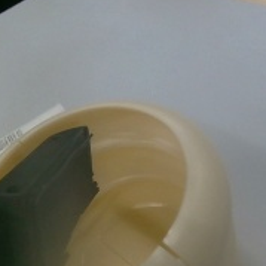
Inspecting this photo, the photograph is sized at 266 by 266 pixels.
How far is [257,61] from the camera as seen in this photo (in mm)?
280

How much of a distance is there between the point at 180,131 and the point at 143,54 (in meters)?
0.227

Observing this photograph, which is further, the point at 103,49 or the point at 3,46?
the point at 3,46

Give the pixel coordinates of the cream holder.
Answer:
(168,191)

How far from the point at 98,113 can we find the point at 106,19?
0.948ft

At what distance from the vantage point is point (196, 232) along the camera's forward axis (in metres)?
0.097

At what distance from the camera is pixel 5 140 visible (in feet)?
0.888

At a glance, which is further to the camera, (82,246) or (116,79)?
(116,79)

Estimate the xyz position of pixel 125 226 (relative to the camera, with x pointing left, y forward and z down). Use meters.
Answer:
(0.004, 0.211, 0.060)

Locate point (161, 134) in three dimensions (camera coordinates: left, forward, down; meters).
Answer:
(-0.013, 0.139, 0.001)

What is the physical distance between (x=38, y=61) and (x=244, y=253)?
0.302 metres

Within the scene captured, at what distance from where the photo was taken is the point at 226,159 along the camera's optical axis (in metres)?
0.222

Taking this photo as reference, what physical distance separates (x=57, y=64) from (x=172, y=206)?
226mm

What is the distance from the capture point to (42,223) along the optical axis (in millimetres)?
72

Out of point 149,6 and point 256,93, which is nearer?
point 256,93

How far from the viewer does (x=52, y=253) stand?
0.077 meters

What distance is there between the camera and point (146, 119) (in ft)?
0.454

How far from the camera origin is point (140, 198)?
20.8cm
